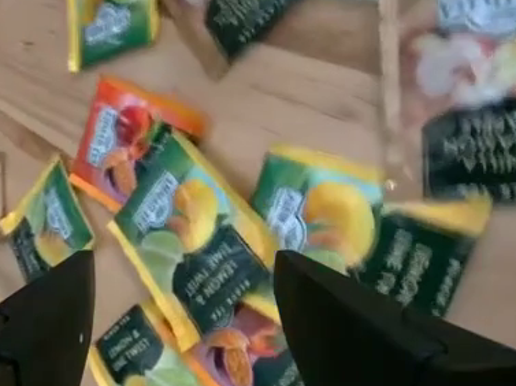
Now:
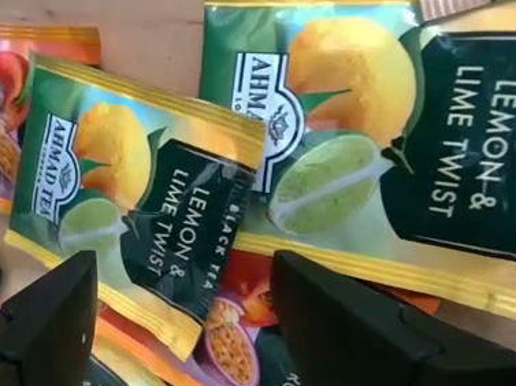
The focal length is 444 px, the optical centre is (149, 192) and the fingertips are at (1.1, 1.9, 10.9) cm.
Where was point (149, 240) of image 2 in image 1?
[192, 274]
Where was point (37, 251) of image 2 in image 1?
[124, 242]
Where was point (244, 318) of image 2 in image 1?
[249, 347]
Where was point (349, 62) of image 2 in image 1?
[340, 210]
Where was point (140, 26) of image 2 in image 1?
[231, 122]
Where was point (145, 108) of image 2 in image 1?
[223, 196]
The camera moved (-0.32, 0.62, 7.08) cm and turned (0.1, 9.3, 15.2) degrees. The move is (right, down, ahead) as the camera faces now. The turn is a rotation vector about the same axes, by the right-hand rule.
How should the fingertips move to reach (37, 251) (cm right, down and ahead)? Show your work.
In image 1: (124, 242)
Lens distortion: small
Without the rotation = (124, 242) rotated by (-0.1, -9.3, -15.2) degrees = (66, 258)
Disparity in x = 66 − 37 = 29 px
Pixels from centre = 66 − 149 = -83 px
Depth = (focal length × move right − pixels from centre × move ahead) ÷ disparity = (444 × (-0.32) − (-83) × 7.08) ÷ 29 = (-142.08 − (-587.64)) ÷ 29 = 445.56 ÷ 29 = 15.4 cm
Right of the camera = (x − centre x) × depth ÷ focal length = (37 − 149) × 15.4 ÷ 444 = -3.9 cm
Down from the camera = (y − centre y) × depth ÷ focal length = (251 − 192) × 15.4 ÷ 444 = 2.0 cm
Offset = (right, down, depth) − fingertips = (-3.9, 2.0, 15.4) − (1.1, 1.9, 10.9) = (-5.0, 0.1, 4.5) cm
If I closed now, would that point be between the fingertips? no
